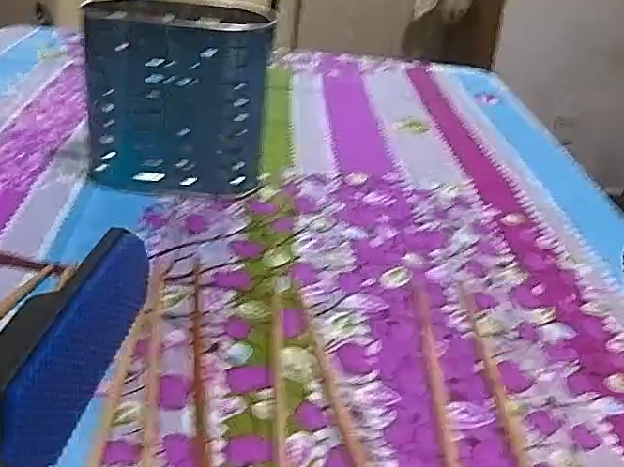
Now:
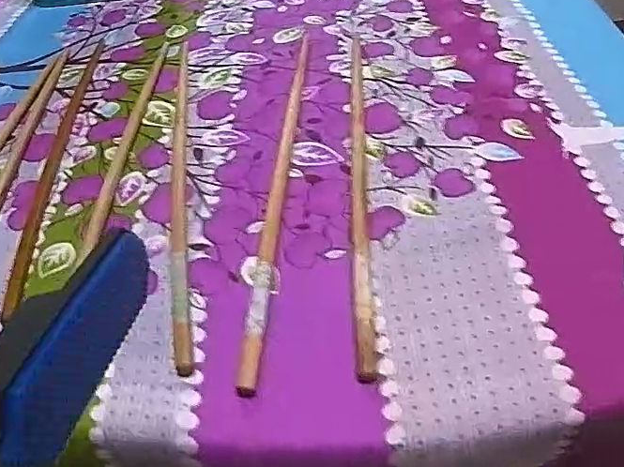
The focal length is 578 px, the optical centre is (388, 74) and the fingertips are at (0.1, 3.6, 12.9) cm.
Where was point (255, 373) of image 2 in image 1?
out of view
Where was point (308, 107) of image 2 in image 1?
[444, 365]
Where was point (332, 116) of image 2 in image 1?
[469, 375]
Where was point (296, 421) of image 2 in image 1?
out of view
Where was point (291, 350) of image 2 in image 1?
out of view
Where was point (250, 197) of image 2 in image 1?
[423, 460]
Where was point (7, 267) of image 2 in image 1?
out of view
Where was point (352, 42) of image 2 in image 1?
[458, 290]
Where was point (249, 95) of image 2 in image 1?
[382, 348]
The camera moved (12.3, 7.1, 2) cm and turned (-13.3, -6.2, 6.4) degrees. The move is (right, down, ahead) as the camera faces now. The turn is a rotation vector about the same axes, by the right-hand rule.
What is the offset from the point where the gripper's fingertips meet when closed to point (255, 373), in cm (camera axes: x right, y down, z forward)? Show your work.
In image 1: out of view, so can't triangulate
Depth ≈ 16.8 cm
Right of the camera ≈ -4.4 cm
Down from the camera ≈ 9.8 cm
Offset = (right, down, depth) - fingertips = (-4.4, 9.8, 16.8) - (0.1, 3.6, 12.9) = (-4.5, 6.2, 3.9) cm
Between the fingers? no
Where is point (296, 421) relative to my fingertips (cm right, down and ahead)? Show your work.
In image 1: out of view, so can't triangulate
Depth ≈ 15.5 cm
Right of the camera ≈ -2.9 cm
Down from the camera ≈ 10.8 cm
Offset = (right, down, depth) - fingertips = (-2.9, 10.8, 15.5) - (0.1, 3.6, 12.9) = (-3.0, 7.2, 2.6) cm
Between the fingers? no
